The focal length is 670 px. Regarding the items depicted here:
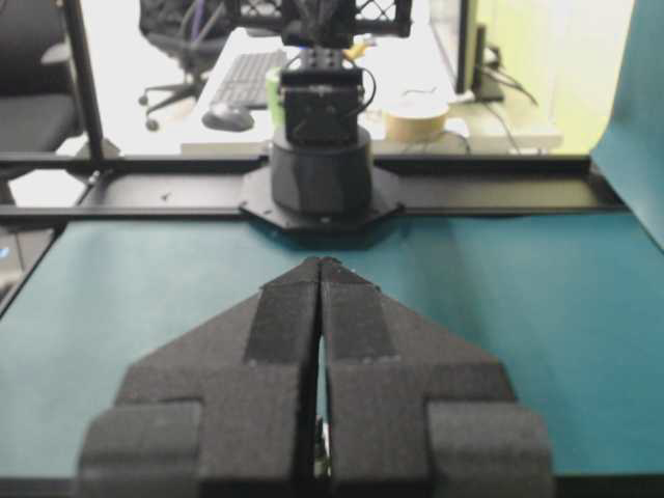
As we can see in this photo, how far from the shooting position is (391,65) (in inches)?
53.13

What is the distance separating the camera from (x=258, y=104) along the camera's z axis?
45.46 inches

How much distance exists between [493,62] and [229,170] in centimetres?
73.9

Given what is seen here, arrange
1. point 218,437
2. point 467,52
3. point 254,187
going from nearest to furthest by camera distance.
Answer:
point 218,437 → point 254,187 → point 467,52

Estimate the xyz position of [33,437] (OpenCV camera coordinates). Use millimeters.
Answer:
(-207, 126, 473)

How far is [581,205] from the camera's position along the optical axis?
2.517 ft

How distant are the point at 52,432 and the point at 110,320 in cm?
13.5

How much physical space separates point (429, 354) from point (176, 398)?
35mm

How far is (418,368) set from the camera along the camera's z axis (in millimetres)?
89

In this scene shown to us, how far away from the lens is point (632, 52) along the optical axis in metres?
0.710

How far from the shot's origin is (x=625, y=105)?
0.744 m

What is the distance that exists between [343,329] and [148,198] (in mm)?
734

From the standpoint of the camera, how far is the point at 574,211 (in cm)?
75.2

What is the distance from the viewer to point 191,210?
765mm

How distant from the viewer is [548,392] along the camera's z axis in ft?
1.651

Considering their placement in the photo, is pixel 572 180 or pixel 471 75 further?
pixel 471 75

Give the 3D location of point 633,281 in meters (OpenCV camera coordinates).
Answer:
(0.285, 0.021, 0.630)

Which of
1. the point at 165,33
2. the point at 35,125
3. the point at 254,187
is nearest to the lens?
the point at 254,187

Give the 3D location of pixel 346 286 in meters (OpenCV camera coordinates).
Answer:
(0.003, 0.005, 0.129)

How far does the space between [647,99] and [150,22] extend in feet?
8.770

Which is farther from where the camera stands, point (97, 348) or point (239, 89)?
point (239, 89)

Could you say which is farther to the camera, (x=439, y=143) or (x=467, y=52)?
(x=467, y=52)

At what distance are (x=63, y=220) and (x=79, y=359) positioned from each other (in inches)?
10.43
